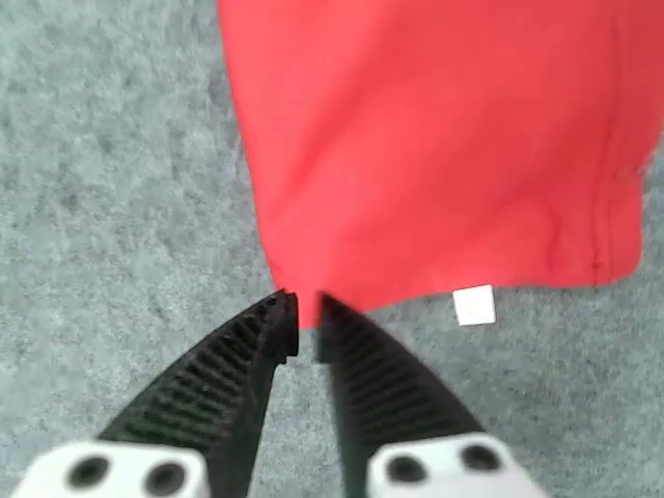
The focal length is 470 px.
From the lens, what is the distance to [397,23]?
0.574 ft

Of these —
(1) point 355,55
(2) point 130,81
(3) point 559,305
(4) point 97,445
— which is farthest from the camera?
(3) point 559,305

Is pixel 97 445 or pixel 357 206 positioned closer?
pixel 97 445

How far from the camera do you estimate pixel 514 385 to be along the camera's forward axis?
9.31 inches

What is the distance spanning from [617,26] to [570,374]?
15.9 cm

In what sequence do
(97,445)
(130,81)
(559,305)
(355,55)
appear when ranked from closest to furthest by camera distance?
(97,445) < (355,55) < (130,81) < (559,305)

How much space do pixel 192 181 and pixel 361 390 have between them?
0.146 m

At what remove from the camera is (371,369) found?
10.2cm

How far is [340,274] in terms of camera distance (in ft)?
0.618

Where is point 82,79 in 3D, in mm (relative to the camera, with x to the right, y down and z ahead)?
(-104, -70, 203)

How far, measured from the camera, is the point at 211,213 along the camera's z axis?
0.215 metres

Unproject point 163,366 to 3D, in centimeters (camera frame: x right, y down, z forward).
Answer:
(-7.9, 6.1, 23.0)

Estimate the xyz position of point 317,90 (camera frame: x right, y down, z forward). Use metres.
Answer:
(-0.003, -0.058, 0.181)

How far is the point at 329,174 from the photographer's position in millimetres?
186

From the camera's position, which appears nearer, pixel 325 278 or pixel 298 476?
pixel 325 278

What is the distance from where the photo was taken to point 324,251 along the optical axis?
0.187m

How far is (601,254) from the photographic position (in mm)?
200

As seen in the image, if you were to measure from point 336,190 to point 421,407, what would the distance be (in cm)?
11.0

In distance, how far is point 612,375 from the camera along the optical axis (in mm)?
239

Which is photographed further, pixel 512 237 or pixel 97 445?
pixel 512 237

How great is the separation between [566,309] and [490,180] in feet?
0.297

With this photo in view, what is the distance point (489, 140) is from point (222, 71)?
4.51 inches

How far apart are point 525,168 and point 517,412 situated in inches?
5.06
